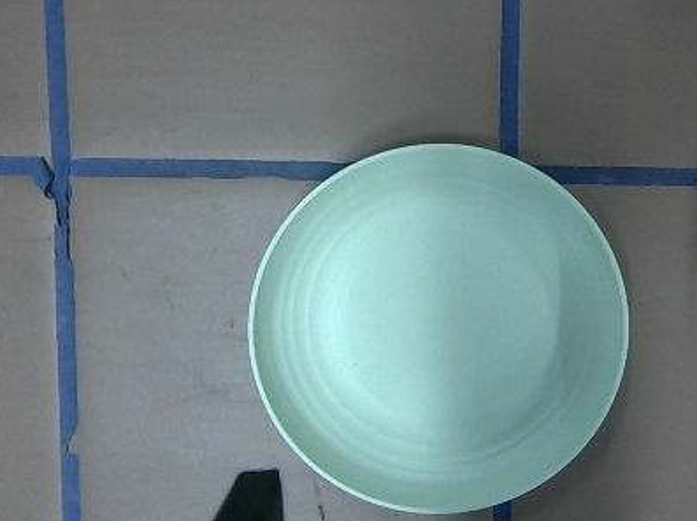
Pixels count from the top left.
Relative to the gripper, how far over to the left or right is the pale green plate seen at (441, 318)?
2.7 centimeters to the left

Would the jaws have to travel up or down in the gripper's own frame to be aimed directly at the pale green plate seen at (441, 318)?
down

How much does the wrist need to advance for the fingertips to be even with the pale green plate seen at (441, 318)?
28.6 centimeters

